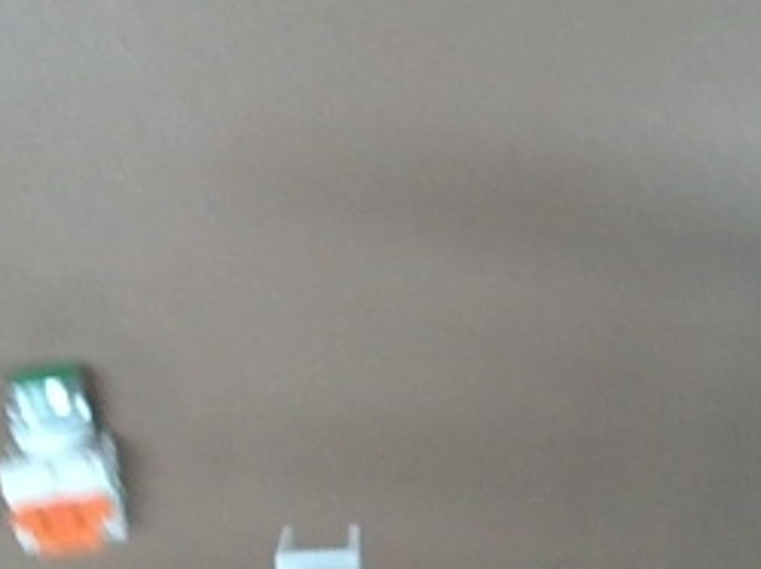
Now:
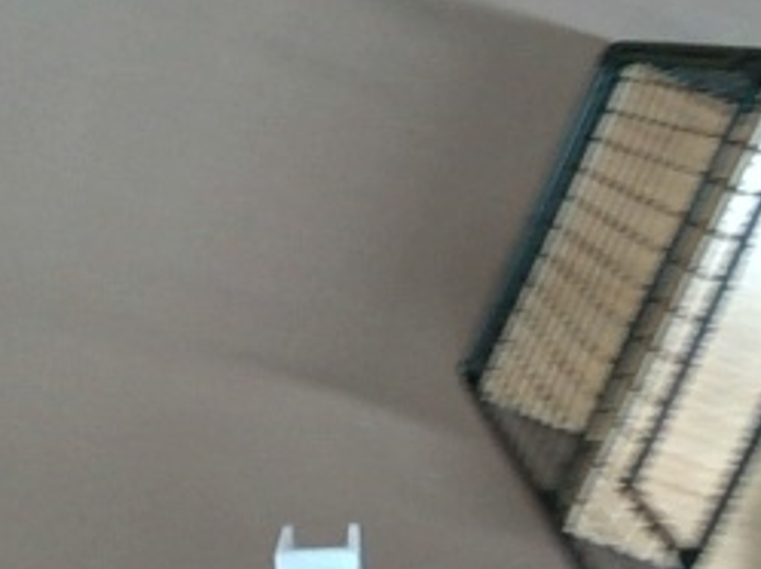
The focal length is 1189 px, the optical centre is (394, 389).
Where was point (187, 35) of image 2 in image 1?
out of view
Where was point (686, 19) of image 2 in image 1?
out of view
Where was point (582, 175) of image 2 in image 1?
out of view
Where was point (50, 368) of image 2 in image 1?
out of view
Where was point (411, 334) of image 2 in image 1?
out of view
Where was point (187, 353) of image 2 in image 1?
out of view
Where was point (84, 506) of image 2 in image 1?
out of view
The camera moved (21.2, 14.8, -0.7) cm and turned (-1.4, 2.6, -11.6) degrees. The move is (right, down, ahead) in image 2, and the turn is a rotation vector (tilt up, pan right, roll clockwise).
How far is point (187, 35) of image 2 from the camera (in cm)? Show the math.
Match in image 1: out of view, so can't triangulate
Depth ≈ 47.4 cm
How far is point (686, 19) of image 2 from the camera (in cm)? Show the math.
Match in image 1: out of view, so can't triangulate
Depth ≈ 49.0 cm
